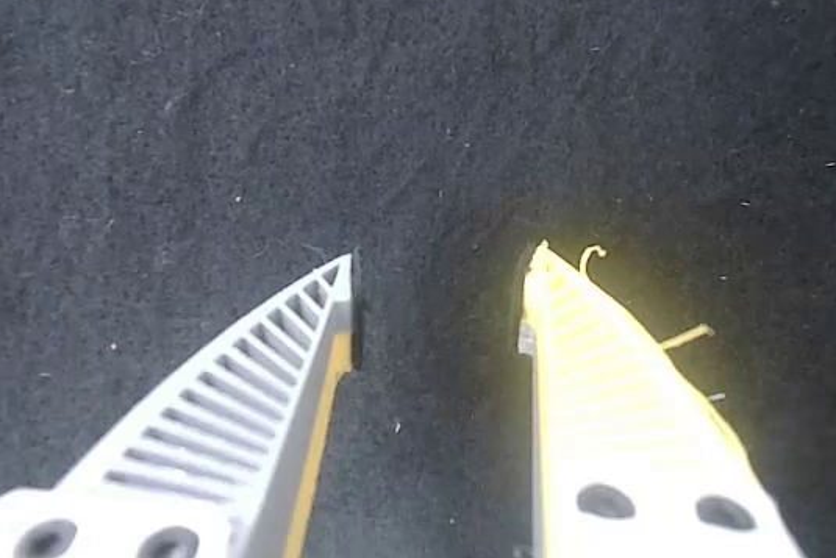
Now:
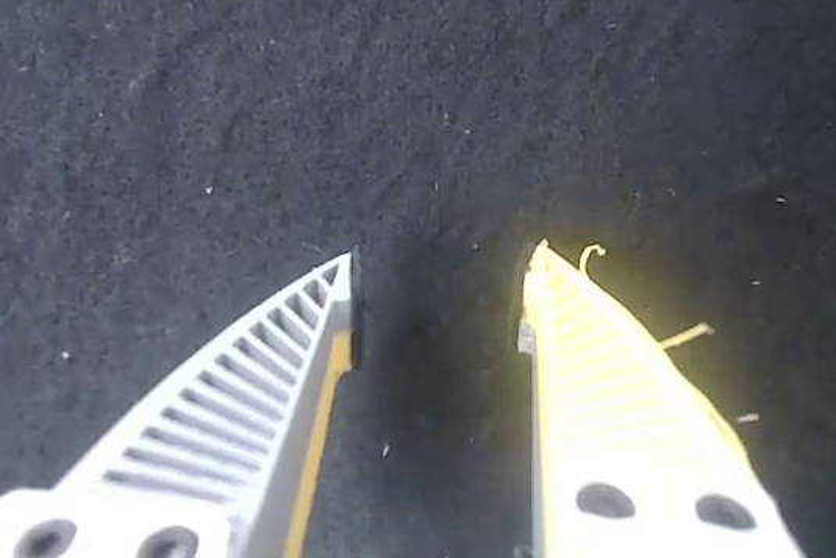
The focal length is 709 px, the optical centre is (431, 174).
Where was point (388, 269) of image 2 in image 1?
[398, 268]
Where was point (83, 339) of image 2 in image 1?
[128, 332]
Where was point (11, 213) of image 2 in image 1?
[61, 221]
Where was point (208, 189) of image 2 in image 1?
[237, 198]
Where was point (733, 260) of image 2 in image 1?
[703, 258]
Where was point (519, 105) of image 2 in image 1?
[513, 121]
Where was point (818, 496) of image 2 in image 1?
[778, 465]
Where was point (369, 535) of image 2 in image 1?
[384, 502]
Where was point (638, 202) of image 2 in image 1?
[619, 207]
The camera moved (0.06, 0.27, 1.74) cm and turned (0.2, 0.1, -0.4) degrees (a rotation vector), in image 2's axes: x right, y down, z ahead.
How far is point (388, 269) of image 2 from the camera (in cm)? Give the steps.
In image 1: (398, 268)
Lens distortion: small
With the camera's turn undone = (398, 268) rotated by (-0.2, -0.1, 0.4) degrees = (396, 270)
Shift in x = 396 - 388 = 8 px, too small to triangulate
Estimated depth ~ 13.7 cm
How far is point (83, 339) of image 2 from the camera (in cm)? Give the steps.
In image 1: (128, 332)
Lens distortion: small
With the camera's turn undone = (128, 332) rotated by (-0.2, -0.1, 0.4) degrees = (125, 333)
Shift in x = 125 - 83 = 42 px
Pixels from centre = 125 - 431 = -306 px
Depth = (focal length * move right - pixels from centre * move ahead) / shift = (709 * 0.06 - (-306) * 1.74) / 42 = (42.54 - (-532.44)) / 42 = 574.98 / 42 = 13.7 cm
